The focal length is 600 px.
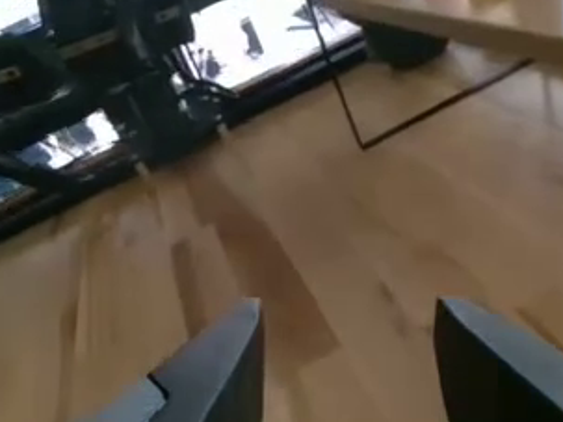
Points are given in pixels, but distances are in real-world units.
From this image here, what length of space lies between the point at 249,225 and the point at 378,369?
0.220 metres

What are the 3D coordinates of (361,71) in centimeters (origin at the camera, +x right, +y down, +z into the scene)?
(9.8, -16.9, 73.3)

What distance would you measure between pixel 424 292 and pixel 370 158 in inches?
7.72

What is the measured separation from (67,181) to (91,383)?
36.1 centimetres

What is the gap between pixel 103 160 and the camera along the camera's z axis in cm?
73.4

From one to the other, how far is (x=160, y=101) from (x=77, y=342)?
0.342 m

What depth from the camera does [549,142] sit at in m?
0.440

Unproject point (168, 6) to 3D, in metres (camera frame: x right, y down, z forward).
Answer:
(-0.103, -0.187, 0.558)

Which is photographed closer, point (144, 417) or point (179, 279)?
point (144, 417)

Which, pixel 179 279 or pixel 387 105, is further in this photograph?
pixel 387 105

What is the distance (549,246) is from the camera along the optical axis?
1.141 ft

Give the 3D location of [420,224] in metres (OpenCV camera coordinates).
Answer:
(0.097, 0.009, 0.418)

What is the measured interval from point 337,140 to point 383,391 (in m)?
0.323

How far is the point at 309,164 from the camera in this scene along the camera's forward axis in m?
0.567

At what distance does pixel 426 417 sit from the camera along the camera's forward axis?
28.4 cm

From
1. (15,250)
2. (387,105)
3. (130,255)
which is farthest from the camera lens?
(15,250)

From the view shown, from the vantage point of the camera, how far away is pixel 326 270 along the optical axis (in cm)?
41.5

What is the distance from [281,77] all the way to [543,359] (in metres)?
0.731

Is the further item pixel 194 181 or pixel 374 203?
pixel 194 181

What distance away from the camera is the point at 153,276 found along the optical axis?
50.5 centimetres

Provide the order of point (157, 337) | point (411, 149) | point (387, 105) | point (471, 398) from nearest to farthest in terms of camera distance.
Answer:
point (471, 398), point (157, 337), point (411, 149), point (387, 105)

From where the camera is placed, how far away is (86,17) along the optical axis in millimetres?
540

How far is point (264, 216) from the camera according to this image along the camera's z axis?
0.516m
